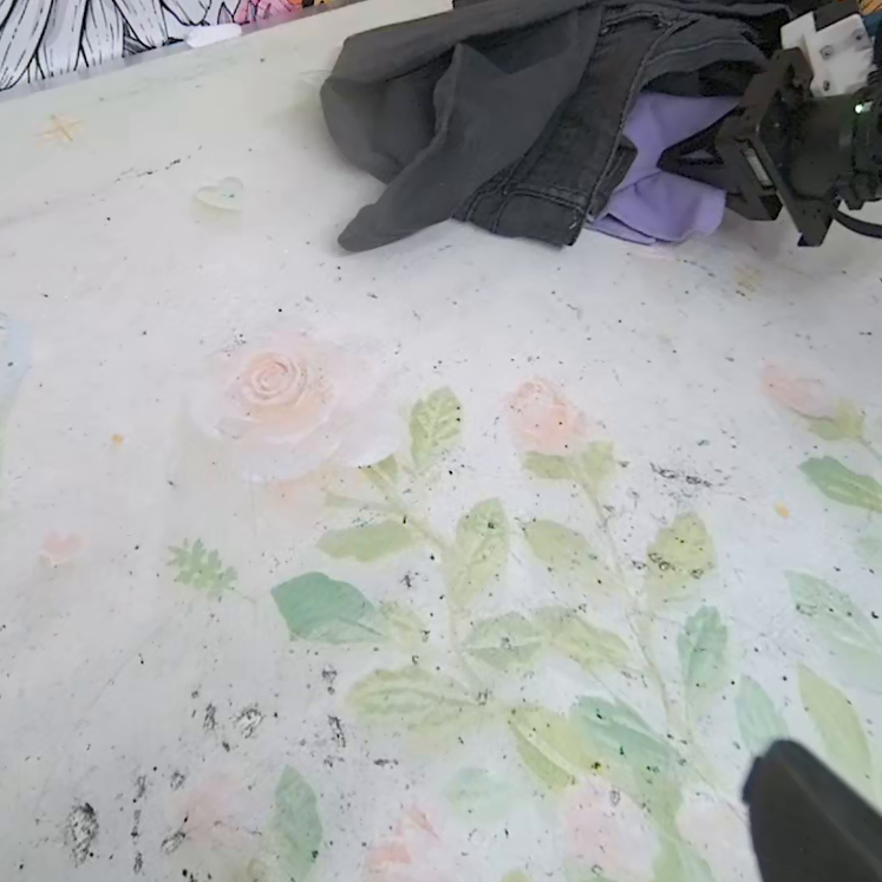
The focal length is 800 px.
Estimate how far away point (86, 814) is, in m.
0.303
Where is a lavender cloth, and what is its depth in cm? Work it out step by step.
Position in the image: (657, 191)
Edges: (654, 247), (668, 94)
Span in the image = √((668 − 654)² + (247 − 94)²) = 154 px
Actual span ≈ 10.2 cm
Depth = focal length × actual span ÷ span in the image = 800 × 10.2 ÷ 154 = 53.0 cm
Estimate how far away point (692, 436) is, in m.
0.443
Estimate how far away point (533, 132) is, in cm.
51.9
